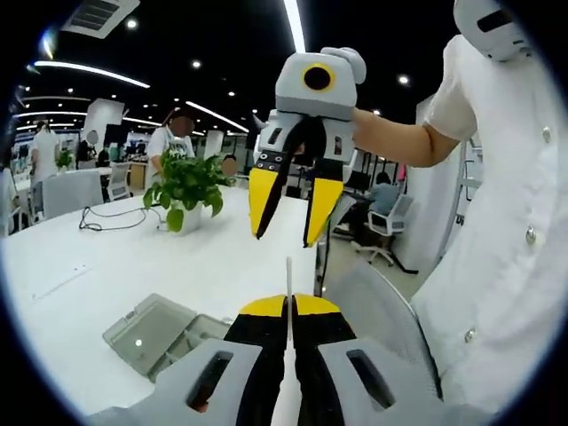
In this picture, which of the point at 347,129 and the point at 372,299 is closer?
the point at 347,129

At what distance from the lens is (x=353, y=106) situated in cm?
14.9

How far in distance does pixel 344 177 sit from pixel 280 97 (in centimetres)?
9.8

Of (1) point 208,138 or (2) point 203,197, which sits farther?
(1) point 208,138

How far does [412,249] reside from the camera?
6.739 ft

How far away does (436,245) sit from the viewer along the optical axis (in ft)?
5.550

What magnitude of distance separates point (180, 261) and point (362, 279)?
0.469 metres

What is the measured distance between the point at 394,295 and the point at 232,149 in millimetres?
5528

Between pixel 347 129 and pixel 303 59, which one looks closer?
pixel 303 59

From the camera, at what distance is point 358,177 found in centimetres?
329.5

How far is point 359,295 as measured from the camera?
0.967 ft

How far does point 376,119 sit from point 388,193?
92.13 inches

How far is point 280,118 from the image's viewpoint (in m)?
0.165

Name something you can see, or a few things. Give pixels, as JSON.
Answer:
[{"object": "divider", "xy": [288, 284]}]

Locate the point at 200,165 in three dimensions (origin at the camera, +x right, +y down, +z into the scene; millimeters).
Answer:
(-316, -167, 607)

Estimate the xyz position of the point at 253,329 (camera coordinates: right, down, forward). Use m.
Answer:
(-0.015, 0.050, 0.067)

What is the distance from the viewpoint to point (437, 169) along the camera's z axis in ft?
5.708

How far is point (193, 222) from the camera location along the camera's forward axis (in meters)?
0.664
